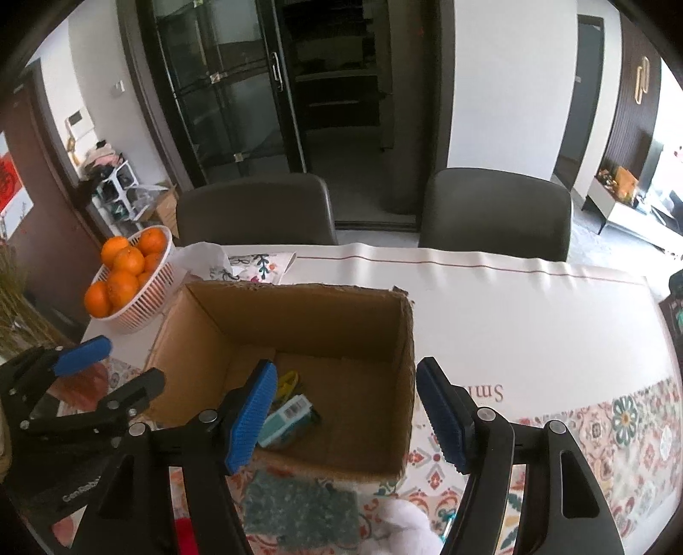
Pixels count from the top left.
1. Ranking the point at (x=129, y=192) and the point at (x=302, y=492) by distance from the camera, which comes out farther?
The point at (x=129, y=192)
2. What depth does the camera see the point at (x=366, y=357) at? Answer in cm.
31.7 cm
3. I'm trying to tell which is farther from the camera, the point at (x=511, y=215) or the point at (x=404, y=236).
The point at (x=404, y=236)
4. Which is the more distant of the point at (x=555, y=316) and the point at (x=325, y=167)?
The point at (x=325, y=167)
